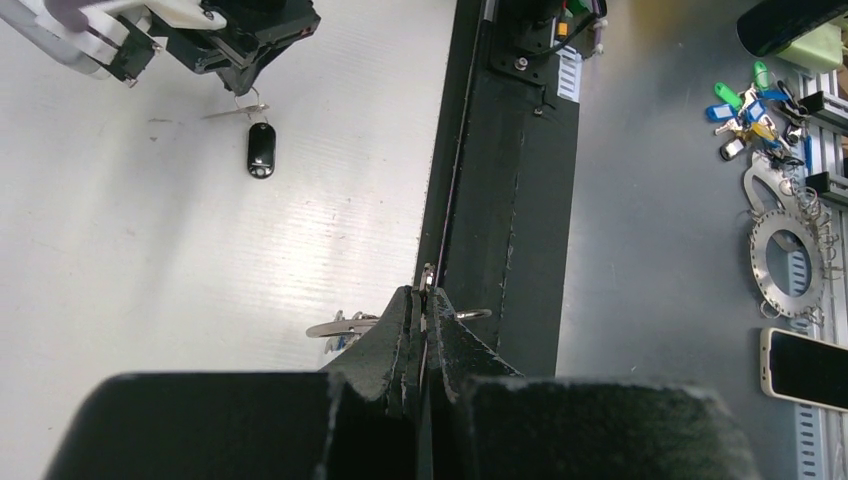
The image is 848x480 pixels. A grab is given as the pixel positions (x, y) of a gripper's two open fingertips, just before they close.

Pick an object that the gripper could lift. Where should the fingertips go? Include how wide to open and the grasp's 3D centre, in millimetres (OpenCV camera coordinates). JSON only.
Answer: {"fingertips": [[331, 309], [335, 348]], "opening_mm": 31, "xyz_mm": [-79, 69, 353]}

